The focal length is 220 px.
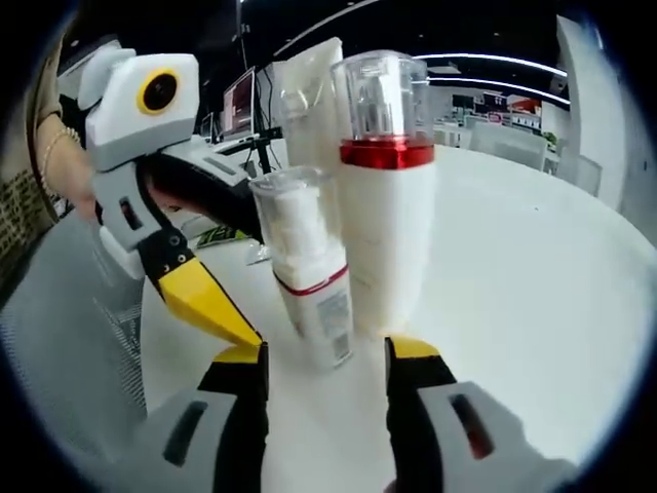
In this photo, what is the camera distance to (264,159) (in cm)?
79.1

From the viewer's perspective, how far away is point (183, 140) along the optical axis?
0.11 meters

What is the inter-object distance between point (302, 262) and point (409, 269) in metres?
0.06

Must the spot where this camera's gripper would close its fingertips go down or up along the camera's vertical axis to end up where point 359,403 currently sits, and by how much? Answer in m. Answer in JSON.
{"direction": "down", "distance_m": 0.040}

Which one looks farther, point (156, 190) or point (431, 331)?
point (431, 331)

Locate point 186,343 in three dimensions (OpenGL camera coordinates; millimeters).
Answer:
(-127, -89, -151)

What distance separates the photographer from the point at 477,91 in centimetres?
301.5

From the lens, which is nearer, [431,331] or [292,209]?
[292,209]

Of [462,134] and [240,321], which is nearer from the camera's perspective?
[240,321]

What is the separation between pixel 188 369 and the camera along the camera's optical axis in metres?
0.13

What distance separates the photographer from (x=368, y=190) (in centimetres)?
8.8

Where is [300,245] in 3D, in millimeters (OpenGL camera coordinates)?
(-9, 0, -74)

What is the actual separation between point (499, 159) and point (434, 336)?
0.89 metres

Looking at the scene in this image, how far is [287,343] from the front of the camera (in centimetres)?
15.0

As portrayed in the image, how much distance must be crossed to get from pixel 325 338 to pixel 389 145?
93 mm

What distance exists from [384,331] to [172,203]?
17.2 centimetres

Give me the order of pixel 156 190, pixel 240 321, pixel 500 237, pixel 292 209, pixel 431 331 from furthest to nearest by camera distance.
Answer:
pixel 500 237
pixel 431 331
pixel 156 190
pixel 240 321
pixel 292 209

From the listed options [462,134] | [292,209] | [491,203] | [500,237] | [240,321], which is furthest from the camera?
[462,134]

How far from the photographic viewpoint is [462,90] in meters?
3.33

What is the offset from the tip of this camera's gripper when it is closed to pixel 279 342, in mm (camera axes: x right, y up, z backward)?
(-47, -19, -23)

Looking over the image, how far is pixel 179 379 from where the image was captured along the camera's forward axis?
0.12 metres

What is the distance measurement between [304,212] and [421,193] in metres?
0.05

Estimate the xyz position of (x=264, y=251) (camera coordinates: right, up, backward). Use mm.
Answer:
(-77, -7, -262)

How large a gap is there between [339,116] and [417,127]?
0.04 metres

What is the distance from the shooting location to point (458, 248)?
21.3 centimetres

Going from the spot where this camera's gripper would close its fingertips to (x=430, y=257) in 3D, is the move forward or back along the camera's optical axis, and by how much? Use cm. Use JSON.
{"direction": "forward", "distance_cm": 8.1}

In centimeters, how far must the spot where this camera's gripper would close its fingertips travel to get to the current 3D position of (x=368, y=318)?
1.9
